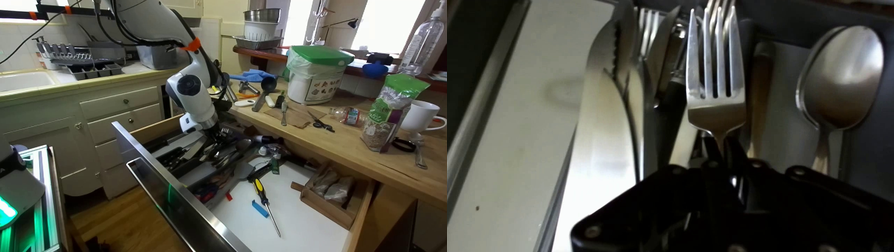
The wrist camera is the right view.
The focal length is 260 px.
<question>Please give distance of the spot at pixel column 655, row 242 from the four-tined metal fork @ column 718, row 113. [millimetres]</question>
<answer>90 millimetres</answer>
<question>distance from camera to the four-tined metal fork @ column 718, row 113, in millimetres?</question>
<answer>166 millimetres</answer>
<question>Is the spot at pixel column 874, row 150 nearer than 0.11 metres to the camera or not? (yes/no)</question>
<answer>no</answer>
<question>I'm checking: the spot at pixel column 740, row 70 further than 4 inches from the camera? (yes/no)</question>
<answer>yes</answer>
